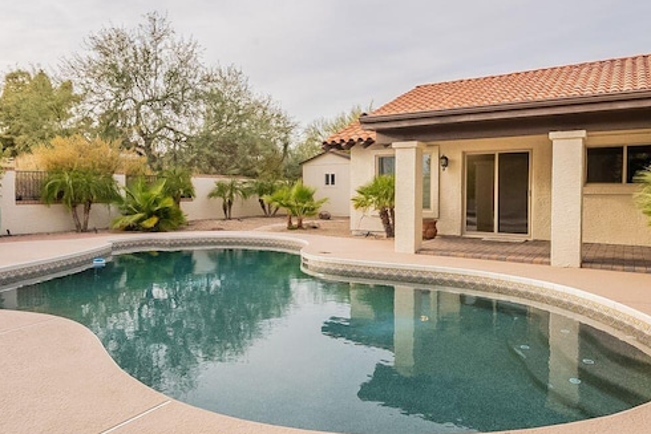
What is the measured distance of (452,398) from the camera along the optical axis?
4.38 meters

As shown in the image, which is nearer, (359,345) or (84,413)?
(84,413)

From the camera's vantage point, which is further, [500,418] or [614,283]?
[614,283]

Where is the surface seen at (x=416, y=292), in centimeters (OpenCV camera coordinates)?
(172, 143, 864)

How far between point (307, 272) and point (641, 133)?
344 inches

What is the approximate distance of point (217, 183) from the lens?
2126 centimetres

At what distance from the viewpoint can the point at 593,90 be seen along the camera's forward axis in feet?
30.7

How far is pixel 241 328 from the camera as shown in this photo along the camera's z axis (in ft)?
22.0

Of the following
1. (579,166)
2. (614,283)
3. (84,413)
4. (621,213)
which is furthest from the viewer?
(621,213)

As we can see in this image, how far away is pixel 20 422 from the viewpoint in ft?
10.1

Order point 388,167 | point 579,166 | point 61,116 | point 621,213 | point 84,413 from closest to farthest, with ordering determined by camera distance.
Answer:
point 84,413 < point 579,166 < point 621,213 < point 388,167 < point 61,116

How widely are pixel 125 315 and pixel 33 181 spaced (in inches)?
424

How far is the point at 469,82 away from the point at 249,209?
13.1 metres

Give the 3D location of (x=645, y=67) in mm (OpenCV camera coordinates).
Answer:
(7767, -3657, 10964)

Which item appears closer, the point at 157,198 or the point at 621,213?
the point at 621,213

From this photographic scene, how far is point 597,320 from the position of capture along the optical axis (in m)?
6.51

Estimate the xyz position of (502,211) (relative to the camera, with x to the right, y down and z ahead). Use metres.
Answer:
(5.06, -0.16, 12.96)

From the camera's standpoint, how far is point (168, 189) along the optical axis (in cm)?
1833

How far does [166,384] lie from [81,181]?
1311 centimetres

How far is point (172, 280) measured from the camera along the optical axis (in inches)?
393

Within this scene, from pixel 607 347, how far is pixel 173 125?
24.3 metres

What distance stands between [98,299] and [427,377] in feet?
20.1

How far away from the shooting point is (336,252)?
1107 cm
